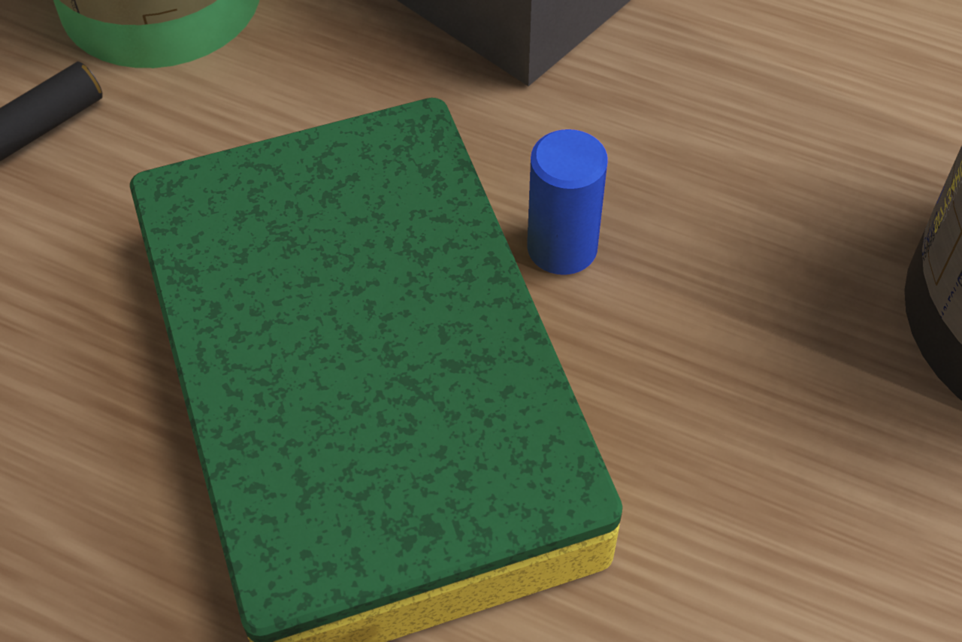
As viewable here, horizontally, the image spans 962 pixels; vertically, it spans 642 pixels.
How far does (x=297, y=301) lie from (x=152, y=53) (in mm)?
101

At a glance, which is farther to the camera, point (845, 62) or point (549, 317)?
point (845, 62)

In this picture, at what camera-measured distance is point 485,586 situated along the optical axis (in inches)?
9.90

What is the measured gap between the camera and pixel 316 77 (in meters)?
0.34

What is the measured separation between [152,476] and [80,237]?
0.217 feet

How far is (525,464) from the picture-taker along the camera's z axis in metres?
0.25

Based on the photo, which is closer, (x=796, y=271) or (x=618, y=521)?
(x=618, y=521)

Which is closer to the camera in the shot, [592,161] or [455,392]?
[455,392]

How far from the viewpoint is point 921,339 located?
0.29 metres

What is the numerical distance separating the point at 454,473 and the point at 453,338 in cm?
3.0

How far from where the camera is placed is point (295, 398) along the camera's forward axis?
260mm

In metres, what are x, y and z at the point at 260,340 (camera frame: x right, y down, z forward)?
(-0.044, 0.004, 0.268)

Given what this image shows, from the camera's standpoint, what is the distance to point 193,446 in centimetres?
28.3

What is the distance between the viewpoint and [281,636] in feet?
0.78

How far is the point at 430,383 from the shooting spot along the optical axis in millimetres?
262

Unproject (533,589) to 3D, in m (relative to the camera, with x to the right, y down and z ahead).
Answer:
(0.010, 0.052, 0.261)

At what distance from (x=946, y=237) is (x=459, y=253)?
9.9 centimetres

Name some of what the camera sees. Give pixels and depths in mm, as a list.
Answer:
- sponge [369,382]: 262 mm
